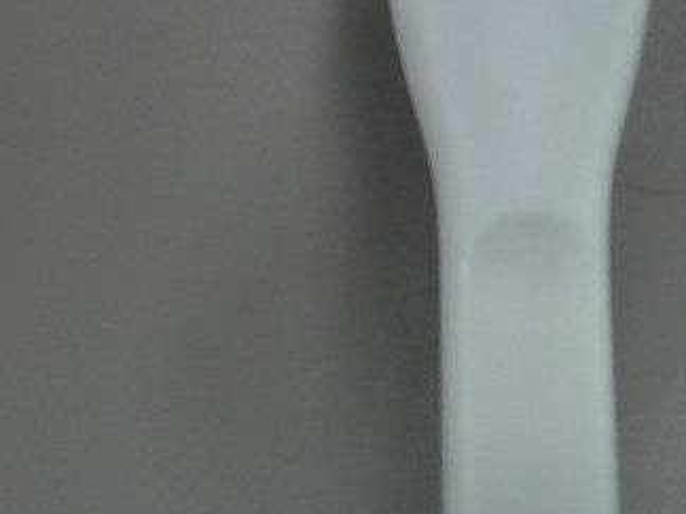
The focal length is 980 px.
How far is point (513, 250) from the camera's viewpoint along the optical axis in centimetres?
14.1

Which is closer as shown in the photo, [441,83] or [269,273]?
[441,83]

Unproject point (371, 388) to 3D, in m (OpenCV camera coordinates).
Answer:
(0.009, 0.038, 0.289)

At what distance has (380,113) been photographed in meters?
0.275

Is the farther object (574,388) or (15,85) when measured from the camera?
(15,85)

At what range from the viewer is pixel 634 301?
268 mm

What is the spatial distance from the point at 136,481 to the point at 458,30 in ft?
0.694

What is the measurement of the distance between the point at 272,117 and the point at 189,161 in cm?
2.8

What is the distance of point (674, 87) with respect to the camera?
0.255 metres

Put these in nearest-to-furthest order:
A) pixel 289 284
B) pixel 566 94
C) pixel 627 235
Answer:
pixel 566 94 → pixel 627 235 → pixel 289 284

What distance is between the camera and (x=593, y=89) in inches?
5.47

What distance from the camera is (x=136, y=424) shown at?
1.006 ft

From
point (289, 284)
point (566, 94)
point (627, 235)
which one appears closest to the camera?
point (566, 94)

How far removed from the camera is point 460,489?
0.476 ft

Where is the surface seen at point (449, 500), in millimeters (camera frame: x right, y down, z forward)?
(16, 36, 147)

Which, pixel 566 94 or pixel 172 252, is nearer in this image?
pixel 566 94

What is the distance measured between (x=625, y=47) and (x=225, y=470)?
0.666 ft

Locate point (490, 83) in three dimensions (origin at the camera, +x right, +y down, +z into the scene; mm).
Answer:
(21, -25, 140)

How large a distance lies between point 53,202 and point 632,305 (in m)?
0.171

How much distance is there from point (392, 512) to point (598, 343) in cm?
16.5

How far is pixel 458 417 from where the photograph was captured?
145 millimetres

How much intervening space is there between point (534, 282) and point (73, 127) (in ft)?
0.631

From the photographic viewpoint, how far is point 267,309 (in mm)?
292
